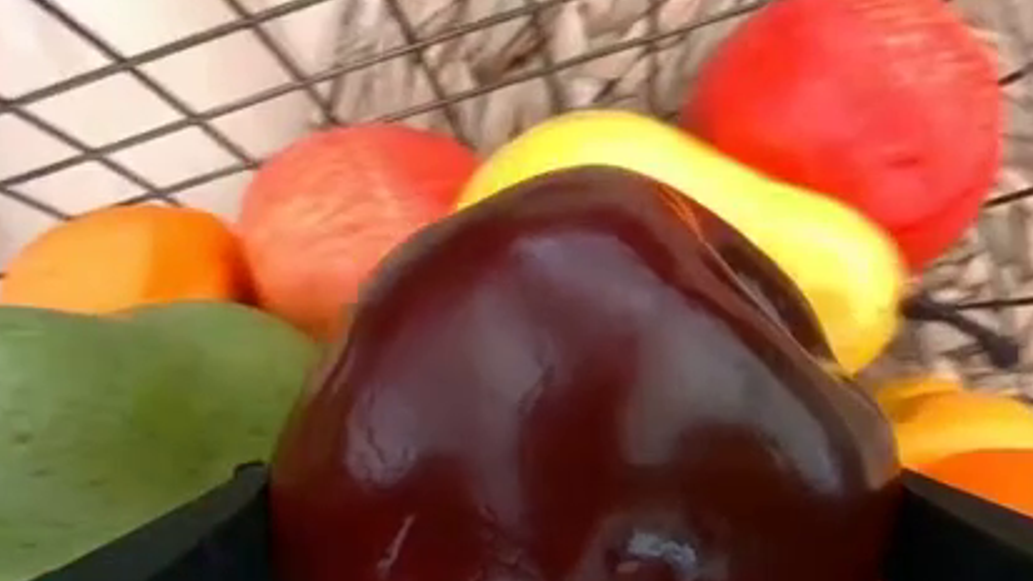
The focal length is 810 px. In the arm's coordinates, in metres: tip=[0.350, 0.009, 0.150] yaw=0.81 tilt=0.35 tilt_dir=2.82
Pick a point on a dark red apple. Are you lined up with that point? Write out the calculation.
Dark red apple: pixel (581, 492)
Spot straight below the gripper: (593, 493)
Gap right in the picture ≈ 0.000 m
Gap up in the picture ≈ 0.006 m
Picture right, in the arm's axes = (cos(yaw), sin(yaw)) = (cos(0.81), sin(0.81)) = (0.689, 0.724)
Picture up, in the arm's axes = (-sin(yaw), cos(yaw)) = (-0.724, 0.689)
Move = gap right · picture right + gap up · picture up = 0.000 · (0.689, 0.724) + 0.006 · (-0.724, 0.689) = (-0.004, 0.004) m
Target = tip + move = (0.350, 0.009) + (-0.004, 0.004) = (0.346, 0.013) m
Length of the move = √((-0.004)² + 0.004²) = 0.006 m
Lined up (within 0.02 m)? 0.006 < 0.02, so yes
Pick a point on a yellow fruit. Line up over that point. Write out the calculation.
Yellow fruit: pixel (769, 214)
Spot straight below the gripper: (593, 493)
Gap right in the picture ≈ 0.028 m
Gap up in the picture ≈ 0.042 m
Picture right, in the arm's axes = (cos(yaw), sin(yaw)) = (cos(0.81), sin(0.81)) = (0.689, 0.724)
Picture up, in the arm's axes = (-sin(yaw), cos(yaw)) = (-0.724, 0.689)
Move = gap right · picture right + gap up · picture up = 0.028 · (0.689, 0.724) + 0.042 · (-0.724, 0.689) = (-0.011, 0.049) m
Target = tip + move = (0.350, 0.009) + (-0.011, 0.049) = (0.339, 0.058) m
Length of the move = √((-0.011)² + 0.049²) = 0.050 m
Already lined up (within 0.02 m)? 0.050 ≥ 0.02, so no
